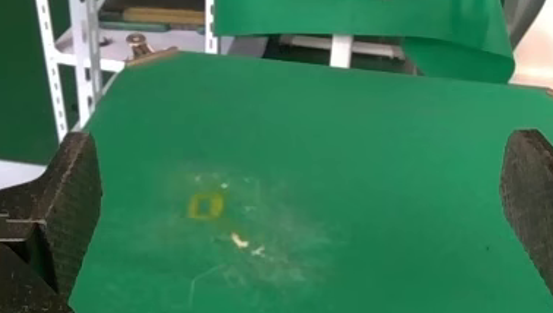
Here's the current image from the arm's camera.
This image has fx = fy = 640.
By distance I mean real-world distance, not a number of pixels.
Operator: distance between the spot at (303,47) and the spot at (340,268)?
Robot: 125.5 cm
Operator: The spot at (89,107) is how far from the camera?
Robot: 72.5 cm
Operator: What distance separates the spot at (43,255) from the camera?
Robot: 12.1 cm
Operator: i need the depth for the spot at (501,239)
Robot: 58.5 cm
